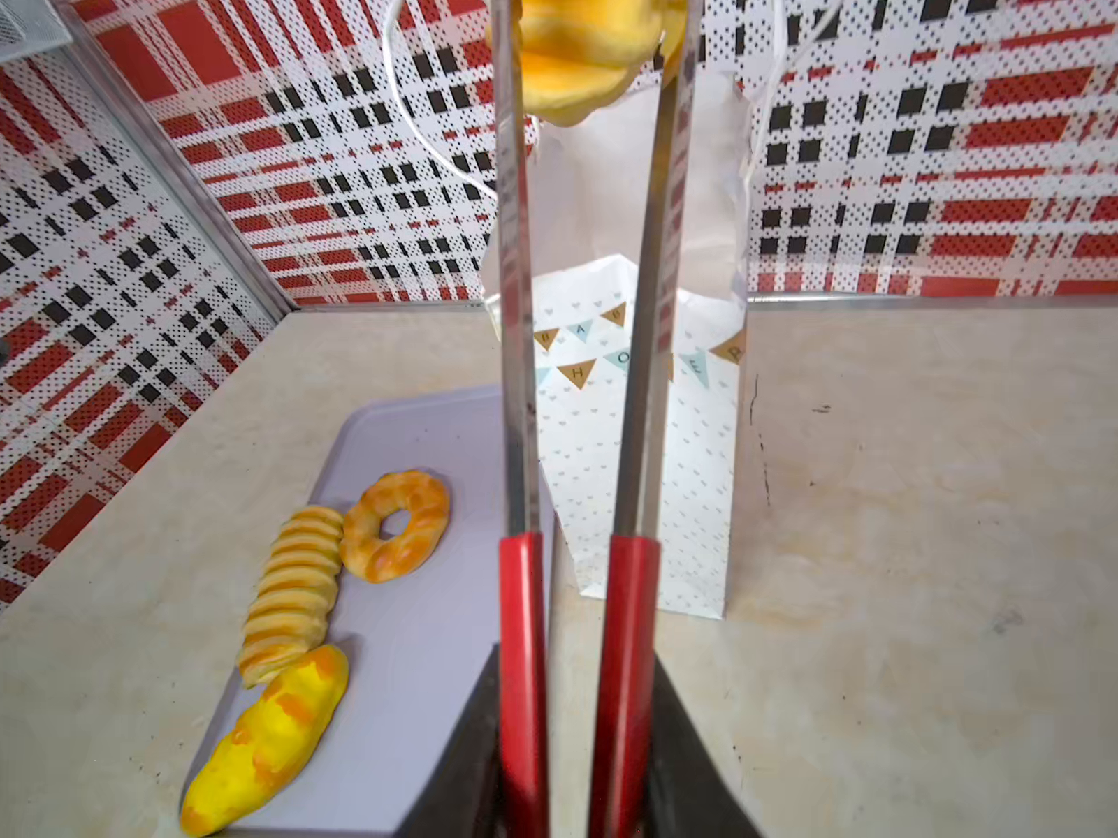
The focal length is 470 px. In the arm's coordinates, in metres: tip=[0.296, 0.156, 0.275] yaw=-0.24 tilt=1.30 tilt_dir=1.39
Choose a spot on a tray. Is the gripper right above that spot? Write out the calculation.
Tray: pixel (415, 630)
Spot straight below the gripper: (565, 677)
Gap right in the picture ≈ -0.183 m
Gap up in the picture ≈ 0.133 m
Picture right, in the arm's axes = (cos(yaw), sin(yaw)) = (cos(-0.24), sin(-0.24)) = (0.971, -0.238)
Picture up, in the arm's axes = (-sin(yaw), cos(yaw)) = (0.238, 0.971)
Move = gap right × picture right + gap up × picture up = -0.183 × (0.971, -0.238) + 0.133 × (0.238, 0.971) = (-0.146, 0.173) m
New position = tip + move = (0.296, 0.156) + (-0.146, 0.173) = (0.150, 0.329) m
Distance to move = √((-0.146)² + 0.173²) = 0.226 m
Lined up (within 0.02 m)? 0.226 ≥ 0.02, so no
